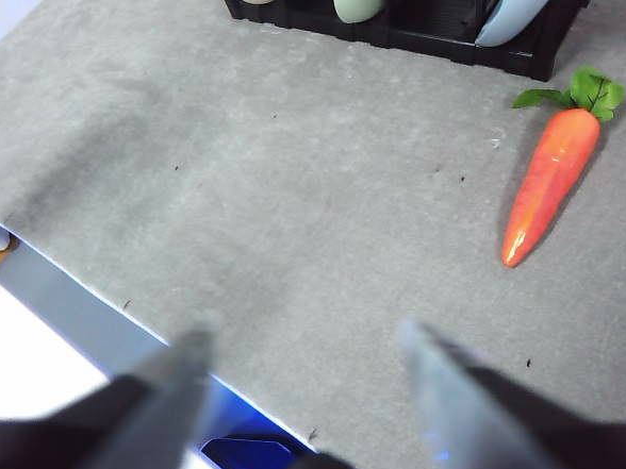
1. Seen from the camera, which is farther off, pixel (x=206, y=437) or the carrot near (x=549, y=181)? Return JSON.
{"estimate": "pixel (x=206, y=437)"}
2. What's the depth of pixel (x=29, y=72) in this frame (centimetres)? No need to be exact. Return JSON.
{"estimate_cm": 70}
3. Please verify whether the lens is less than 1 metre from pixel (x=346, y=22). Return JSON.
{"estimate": true}
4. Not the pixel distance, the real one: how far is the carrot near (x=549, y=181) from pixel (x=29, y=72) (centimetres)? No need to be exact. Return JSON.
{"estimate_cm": 70}
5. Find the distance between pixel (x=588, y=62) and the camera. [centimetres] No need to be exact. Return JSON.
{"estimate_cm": 45}
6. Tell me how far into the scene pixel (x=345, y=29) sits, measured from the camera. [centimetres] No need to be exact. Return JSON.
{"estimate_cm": 54}
